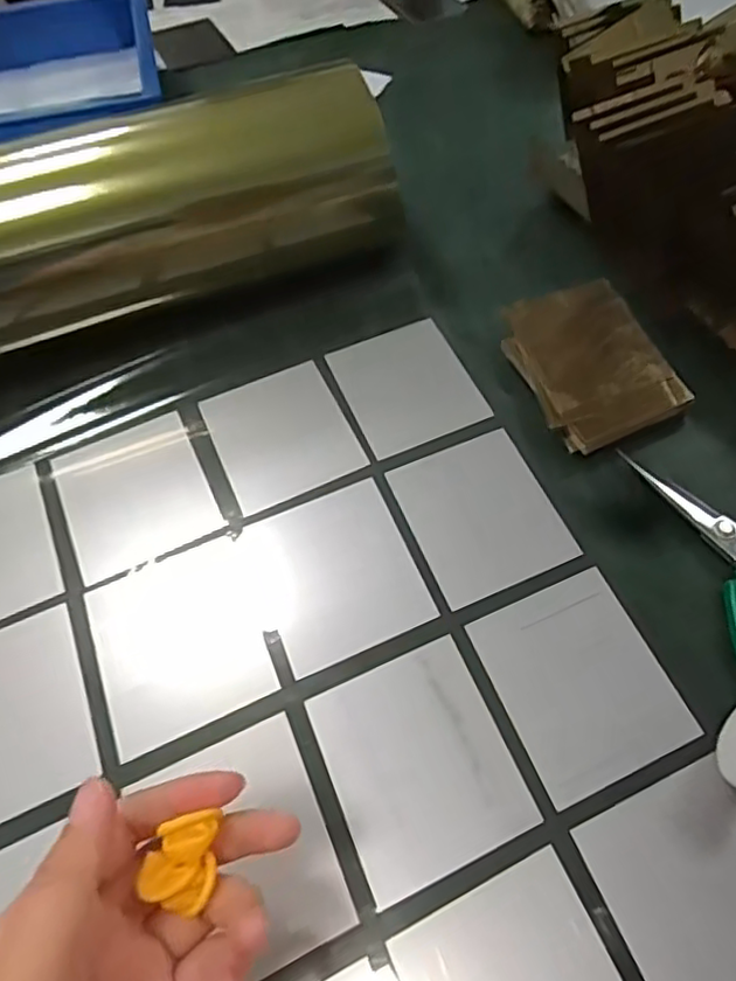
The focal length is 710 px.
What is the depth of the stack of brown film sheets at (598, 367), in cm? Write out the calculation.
Endpoints: (548, 293), (633, 434)
Real size: about 10.8 cm
Size in pixels = sqrt((633 - 548)^2 + (434 - 293)^2) = 165 px
Distance from the camera = focal length * real size / size in pixels = 710 * 10.8 / 165 = 46.5 cm
